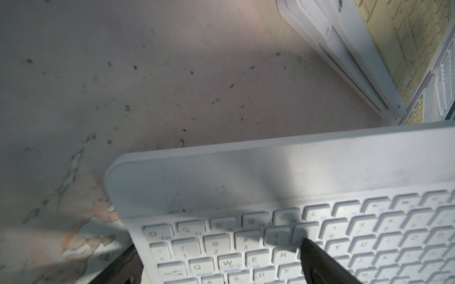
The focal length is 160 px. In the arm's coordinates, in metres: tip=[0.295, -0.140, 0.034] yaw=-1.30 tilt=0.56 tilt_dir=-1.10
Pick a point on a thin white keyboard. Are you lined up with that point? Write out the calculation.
Thin white keyboard: at (386, 232)
Going straight down, the gripper lands at: (222, 241)
Gap right in the picture ≈ 0.077 m
Gap up in the picture ≈ 0.009 m
Picture right, in the arm's axes = (cos(yaw), sin(yaw)) = (cos(-1.30), sin(-1.30)) = (0.267, -0.964)
Picture up, in the arm's axes = (-sin(yaw), cos(yaw)) = (0.964, 0.267)
Move = gap right * picture right + gap up * picture up = 0.077 * (0.267, -0.964) + 0.009 * (0.964, 0.267) = (0.029, -0.072) m
Goal = tip + move = (0.295, -0.140) + (0.029, -0.072) = (0.324, -0.212) m
Length of the move = sqrt(0.029^2 + (-0.072)^2) = 0.078 m
Lined up (within 0.02 m)? 0.078 >= 0.02, so no
